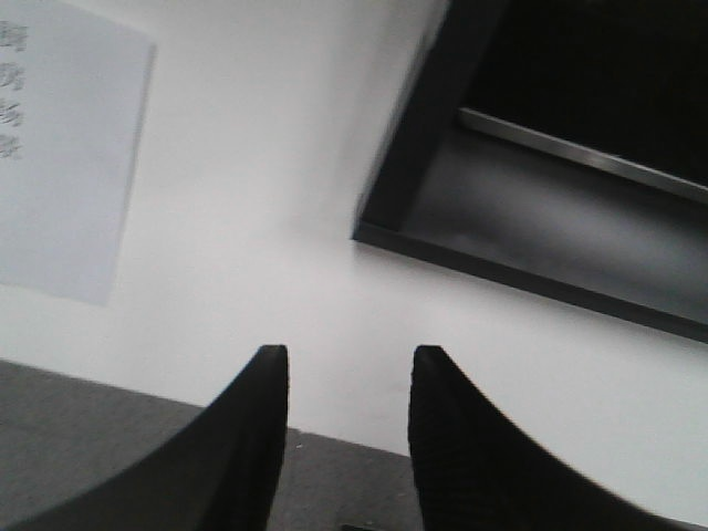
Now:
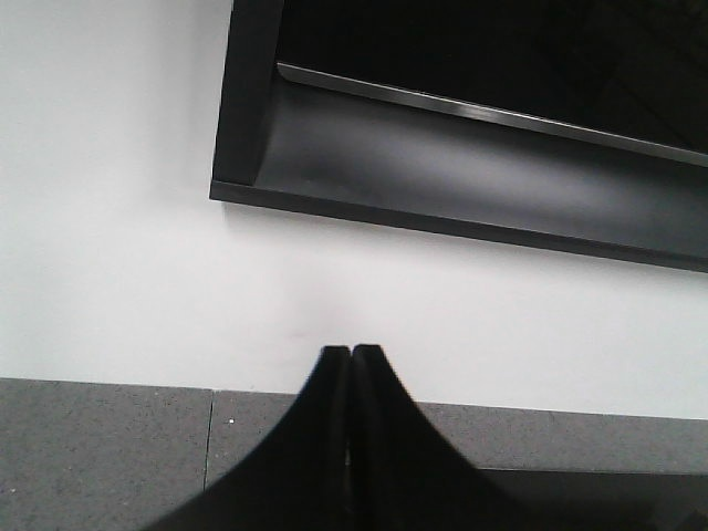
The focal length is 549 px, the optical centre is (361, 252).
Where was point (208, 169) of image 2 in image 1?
[351, 206]
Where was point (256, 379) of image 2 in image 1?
[346, 428]
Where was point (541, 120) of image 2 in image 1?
out of view
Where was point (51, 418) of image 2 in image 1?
[141, 434]
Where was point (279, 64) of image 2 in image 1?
[461, 110]
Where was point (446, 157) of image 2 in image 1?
[614, 230]
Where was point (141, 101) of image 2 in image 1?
[297, 128]
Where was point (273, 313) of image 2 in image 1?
[380, 363]
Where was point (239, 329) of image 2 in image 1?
[341, 373]
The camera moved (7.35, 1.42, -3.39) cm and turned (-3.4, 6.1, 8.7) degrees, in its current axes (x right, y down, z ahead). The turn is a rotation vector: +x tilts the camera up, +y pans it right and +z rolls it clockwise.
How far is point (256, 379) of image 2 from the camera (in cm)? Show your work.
Same point in image 1: (346, 428)
Lens distortion: small
Without the rotation = (346, 428) rotated by (3.4, -6.1, -8.7) degrees = (312, 398)
Shift in x = 312 - 256 = 56 px
Pixels from centre = 312 - 361 = -49 px
Depth = (focal length * move right - pixels from centre * move ahead) / shift = (549 * 7.35 - (-49) * (-3.39)) / 56 = (4035.15 - 166.11) / 56 = 3869.04 / 56 = 69.1 cm
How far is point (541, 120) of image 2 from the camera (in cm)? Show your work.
Same point in image 1: out of view, so can't triangulate
Depth: about 51.1 cm
